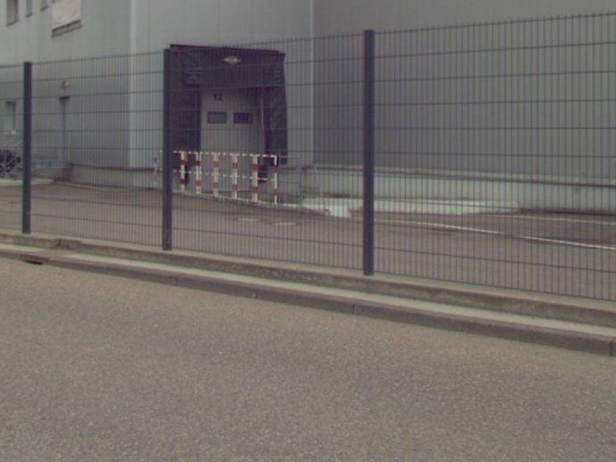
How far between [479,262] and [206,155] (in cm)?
1686

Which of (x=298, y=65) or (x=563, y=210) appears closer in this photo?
(x=563, y=210)

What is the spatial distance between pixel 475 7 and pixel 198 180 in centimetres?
794

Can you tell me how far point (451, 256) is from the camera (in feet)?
35.6

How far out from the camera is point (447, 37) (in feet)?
72.7

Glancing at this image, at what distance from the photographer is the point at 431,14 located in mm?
22564

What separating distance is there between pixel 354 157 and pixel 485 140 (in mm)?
5255

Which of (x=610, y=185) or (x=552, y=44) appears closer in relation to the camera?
(x=610, y=185)

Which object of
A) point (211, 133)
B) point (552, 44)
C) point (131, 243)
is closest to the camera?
point (131, 243)

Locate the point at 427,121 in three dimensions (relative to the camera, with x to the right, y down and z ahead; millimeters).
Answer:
(3032, -2751, 23011)

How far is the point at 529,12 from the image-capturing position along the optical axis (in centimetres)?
1984

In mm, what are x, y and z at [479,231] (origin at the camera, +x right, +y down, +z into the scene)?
(2816, -42, 15213)

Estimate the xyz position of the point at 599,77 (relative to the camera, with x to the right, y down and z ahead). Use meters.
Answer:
(5.87, -3.06, 18.41)

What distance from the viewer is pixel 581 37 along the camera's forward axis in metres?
18.7

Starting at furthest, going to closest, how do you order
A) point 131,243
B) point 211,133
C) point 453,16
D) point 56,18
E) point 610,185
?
point 56,18
point 211,133
point 453,16
point 610,185
point 131,243

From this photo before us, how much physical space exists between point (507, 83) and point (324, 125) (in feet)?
25.7

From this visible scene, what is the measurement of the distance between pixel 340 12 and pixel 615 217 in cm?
1104

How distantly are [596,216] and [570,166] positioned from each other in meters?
1.41

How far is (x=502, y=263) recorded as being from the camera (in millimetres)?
10151

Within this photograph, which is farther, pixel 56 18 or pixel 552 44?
pixel 56 18

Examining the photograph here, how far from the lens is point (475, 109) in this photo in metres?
21.4

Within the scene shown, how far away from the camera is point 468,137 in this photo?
2170cm

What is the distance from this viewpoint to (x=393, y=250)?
37.1 ft
